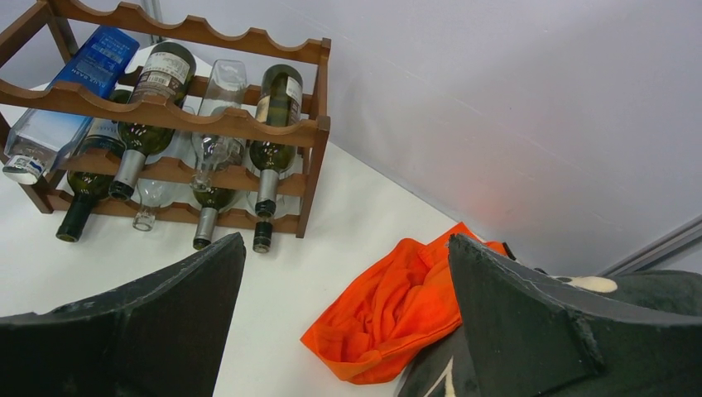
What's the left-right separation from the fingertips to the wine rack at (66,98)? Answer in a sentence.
The off-center distance of the wine rack from the gripper centerline is 328 mm left.
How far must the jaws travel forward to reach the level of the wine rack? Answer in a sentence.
Counting only the direction the gripper points, the wine rack is ahead of the jaw tips by 271 mm.
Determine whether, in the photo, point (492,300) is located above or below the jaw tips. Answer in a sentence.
In the photo, point (492,300) is below the jaw tips.
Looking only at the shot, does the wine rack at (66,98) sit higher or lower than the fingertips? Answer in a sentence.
In the shot, the wine rack at (66,98) appears higher than the fingertips.
